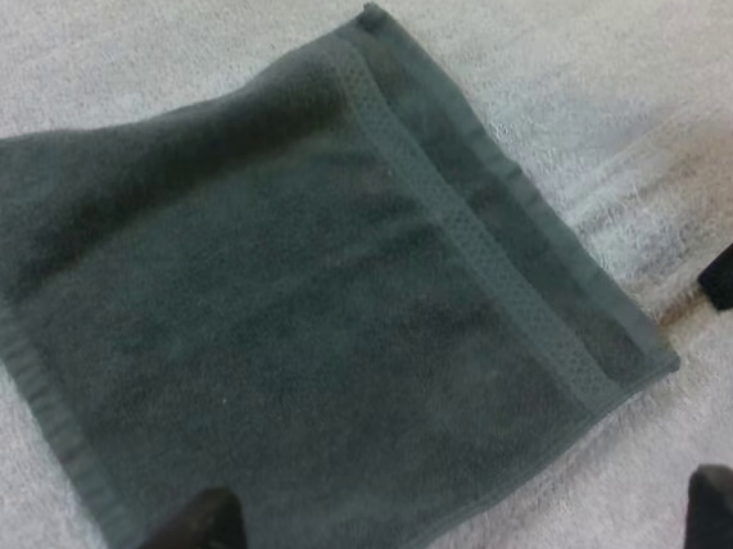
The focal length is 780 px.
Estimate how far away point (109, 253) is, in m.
0.341
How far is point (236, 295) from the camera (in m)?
0.347
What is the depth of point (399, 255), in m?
0.382
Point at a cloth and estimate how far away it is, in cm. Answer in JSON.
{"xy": [289, 291], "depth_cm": 35.5}
